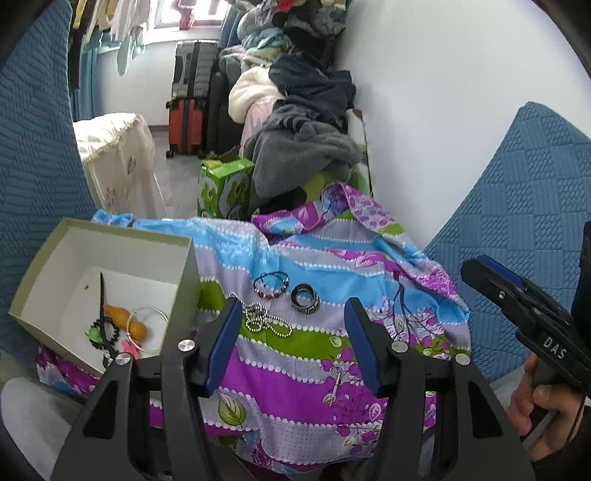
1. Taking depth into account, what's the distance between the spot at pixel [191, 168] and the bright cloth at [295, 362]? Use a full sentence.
From the spot at pixel [191, 168] to the bright cloth at [295, 362] it is 141.1 centimetres.
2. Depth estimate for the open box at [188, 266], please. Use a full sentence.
The open box at [188, 266] is at a depth of 22.5 centimetres.
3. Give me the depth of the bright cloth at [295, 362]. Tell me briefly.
The bright cloth at [295, 362] sits 27.0 centimetres from the camera.
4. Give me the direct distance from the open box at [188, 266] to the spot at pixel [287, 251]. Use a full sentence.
The 3D distance between the open box at [188, 266] and the spot at pixel [287, 251] comes to 21.3 centimetres.
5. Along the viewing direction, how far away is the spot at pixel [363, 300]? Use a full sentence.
The distance from the camera to the spot at pixel [363, 300] is 37.5 centimetres.
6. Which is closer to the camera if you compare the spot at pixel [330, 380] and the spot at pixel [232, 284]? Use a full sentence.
The spot at pixel [330, 380] and the spot at pixel [232, 284] differ in depth, and the closer of them is the spot at pixel [330, 380].
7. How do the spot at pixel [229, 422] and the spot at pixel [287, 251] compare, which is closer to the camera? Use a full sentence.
Of the spot at pixel [229, 422] and the spot at pixel [287, 251], nearest the camera position is the spot at pixel [229, 422].
